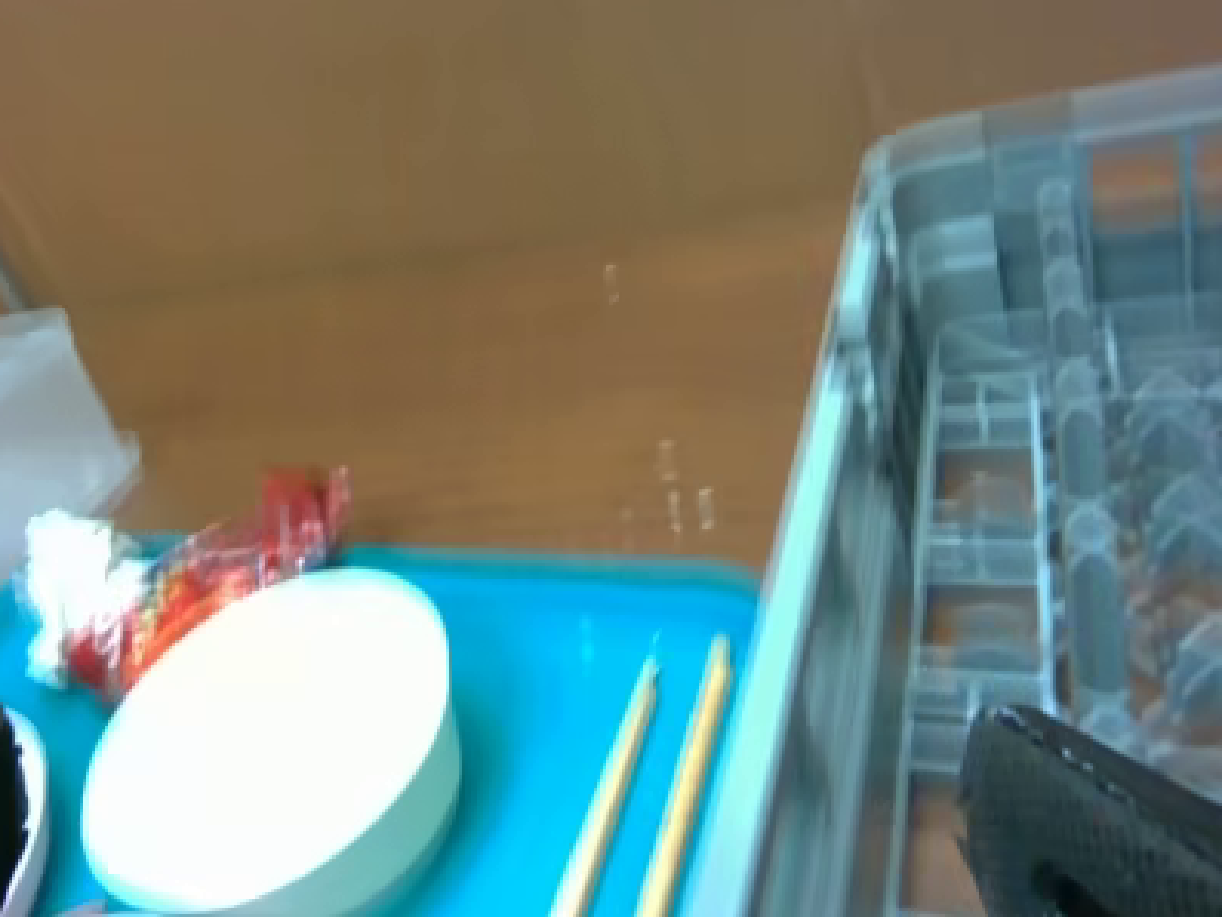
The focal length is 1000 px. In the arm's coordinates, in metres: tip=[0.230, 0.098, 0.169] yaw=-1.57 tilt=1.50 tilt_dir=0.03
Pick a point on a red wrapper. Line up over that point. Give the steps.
Red wrapper: at (244, 552)
Going straight down, the gripper lands: below the image
Offset right in the image ≈ -0.166 m
Offset up in the image ≈ 0.275 m
Image right, in the arm's axes = (cos(yaw), sin(yaw)) = (cos(-1.57), sin(-1.57)) = (0.001, -1.000)
Image up, in the arm's axes = (-sin(yaw), cos(yaw)) = (1.000, 0.001)
Move = offset right × image right + offset up × image up = -0.166 × (0.001, -1.000) + 0.275 × (1.000, 0.001) = (0.275, 0.166) m
New position = tip + move = (0.230, 0.098) + (0.275, 0.166) = (0.505, 0.264) m
Length of the move = √(0.275² + 0.166²) = 0.321 m
Lined up to begin with (within 0.02 m)? 0.321 ≥ 0.02, so no
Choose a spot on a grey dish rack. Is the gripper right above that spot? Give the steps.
Grey dish rack: at (1168, 226)
Going straight down, the gripper lands: below the image
Offset right in the image ≈ 0.216 m
Offset up in the image ≈ 0.282 m
Image right, in the arm's axes = (cos(yaw), sin(yaw)) = (cos(-1.57), sin(-1.57)) = (0.001, -1.000)
Image up, in the arm's axes = (-sin(yaw), cos(yaw)) = (1.000, 0.001)
Move = offset right × image right + offset up × image up = 0.216 × (0.001, -1.000) + 0.282 × (1.000, 0.001) = (0.282, -0.216) m
New position = tip + move = (0.230, 0.098) + (0.282, -0.216) = (0.512, -0.118) m
Length of the move = √(0.282² + (-0.216)²) = 0.355 m
Lined up (within 0.02 m)? 0.355 ≥ 0.02, so no
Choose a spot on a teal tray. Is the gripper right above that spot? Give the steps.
Teal tray: at (558, 623)
Going straight down, the gripper lands: below the image
Offset right in the image ≈ -0.035 m
Offset up in the image ≈ 0.215 m
Image right, in the arm's axes = (cos(yaw), sin(yaw)) = (cos(-1.57), sin(-1.57)) = (0.001, -1.000)
Image up, in the arm's axes = (-sin(yaw), cos(yaw)) = (1.000, 0.001)
Move = offset right × image right + offset up × image up = -0.035 × (0.001, -1.000) + 0.215 × (1.000, 0.001) = (0.215, 0.035) m
New position = tip + move = (0.230, 0.098) + (0.215, 0.035) = (0.445, 0.133) m
Length of the move = √(0.215² + 0.035²) = 0.218 m
Lined up (within 0.02 m)? 0.218 ≥ 0.02, so no
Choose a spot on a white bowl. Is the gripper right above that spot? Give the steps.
White bowl: at (272, 783)
Going straight down, the gripper lands: below the image
Offset right in the image ≈ -0.130 m
Offset up in the image ≈ 0.154 m
Image right, in the arm's axes = (cos(yaw), sin(yaw)) = (cos(-1.57), sin(-1.57)) = (0.001, -1.000)
Image up, in the arm's axes = (-sin(yaw), cos(yaw)) = (1.000, 0.001)
Move = offset right × image right + offset up × image up = -0.130 × (0.001, -1.000) + 0.154 × (1.000, 0.001) = (0.154, 0.130) m
New position = tip + move = (0.230, 0.098) + (0.154, 0.130) = (0.384, 0.228) m
Length of the move = √(0.154² + 0.130²) = 0.202 m
Lined up (within 0.02 m)? 0.202 ≥ 0.02, so no
